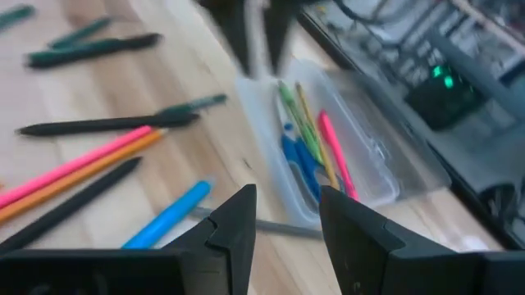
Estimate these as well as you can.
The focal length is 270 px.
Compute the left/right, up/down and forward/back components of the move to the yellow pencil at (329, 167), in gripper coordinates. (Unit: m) right: 0.06 m / down: 0.07 m / forward: 0.18 m
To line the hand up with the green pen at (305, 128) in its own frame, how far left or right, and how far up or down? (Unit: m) right: 0.04 m / down: 0.04 m
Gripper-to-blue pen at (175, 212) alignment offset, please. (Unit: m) left: 0.08 m / down: 0.06 m
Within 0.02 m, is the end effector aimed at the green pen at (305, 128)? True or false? false
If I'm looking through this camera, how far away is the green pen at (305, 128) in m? 0.33 m
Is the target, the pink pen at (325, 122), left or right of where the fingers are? right
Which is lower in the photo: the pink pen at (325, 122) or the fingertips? the fingertips
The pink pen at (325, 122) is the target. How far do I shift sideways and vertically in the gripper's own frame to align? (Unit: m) right: 0.07 m / down: 0.03 m
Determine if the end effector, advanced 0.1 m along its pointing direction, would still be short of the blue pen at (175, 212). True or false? false
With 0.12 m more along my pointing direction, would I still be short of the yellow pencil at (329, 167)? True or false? true
